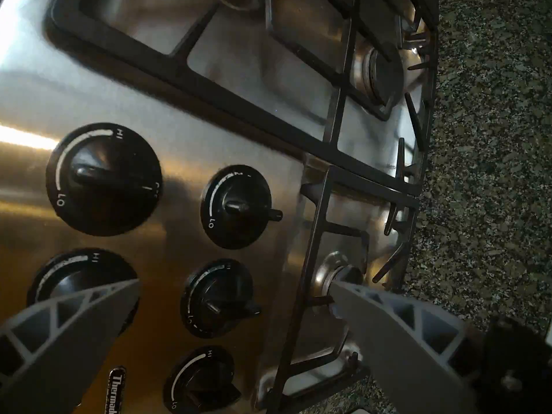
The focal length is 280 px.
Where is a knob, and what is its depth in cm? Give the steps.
Pixel: (69, 274)
Edges: (32, 282), (124, 259)
Span in the image = √((124 − 32)² + (282 − 259)²) = 95 px
True span ≈ 5.4 cm
Depth = focal length × true span ÷ span in the image = 280 × 5.4 ÷ 95 = 15.9 cm
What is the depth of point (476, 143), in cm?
39.4
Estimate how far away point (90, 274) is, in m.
0.162
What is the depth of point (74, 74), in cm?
14.9
